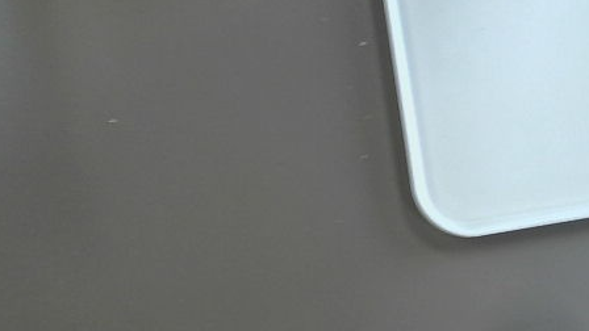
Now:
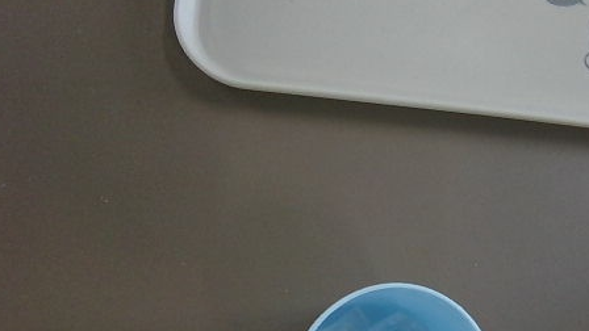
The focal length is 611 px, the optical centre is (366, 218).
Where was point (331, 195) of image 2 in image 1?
[558, 300]
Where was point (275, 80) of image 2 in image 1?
[493, 220]
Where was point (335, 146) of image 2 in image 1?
[551, 260]
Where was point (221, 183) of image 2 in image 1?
[473, 314]
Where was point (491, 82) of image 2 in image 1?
out of view
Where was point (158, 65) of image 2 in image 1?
[402, 231]
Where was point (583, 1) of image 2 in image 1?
out of view
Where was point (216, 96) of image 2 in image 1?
[451, 245]
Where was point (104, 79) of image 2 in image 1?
[366, 254]
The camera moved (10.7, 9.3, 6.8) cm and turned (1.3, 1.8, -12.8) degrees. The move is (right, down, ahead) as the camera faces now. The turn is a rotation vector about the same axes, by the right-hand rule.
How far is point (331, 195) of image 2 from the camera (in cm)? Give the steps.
Match in image 1: (558, 300)
Lens distortion: small
Without the rotation = (558, 300) rotated by (-1.3, -1.8, 12.8) degrees = (514, 352)
Parallax in x = 514 - 331 = 183 px
Pixels from centre = 514 - 366 = 148 px
Depth = (focal length * move right - pixels from centre * move ahead) / parallax = (611 * 10.7 - 148 * 6.8) / 183 = (6537.7 - 1006.4) / 183 = 5531.3 / 183 = 30.2 cm
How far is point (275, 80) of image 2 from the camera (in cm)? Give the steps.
Match in image 1: (493, 220)
Lens distortion: small
Without the rotation = (493, 220) rotated by (-1.3, -1.8, 12.8) degrees = (468, 260)
Parallax in x = 468 - 275 = 193 px
Pixels from centre = 468 - 366 = 102 px
Depth = (focal length * move right - pixels from centre * move ahead) / parallax = (611 * 10.7 - 102 * 6.8) / 193 = (6537.7 - 693.6) / 193 = 5844.1 / 193 = 30.3 cm
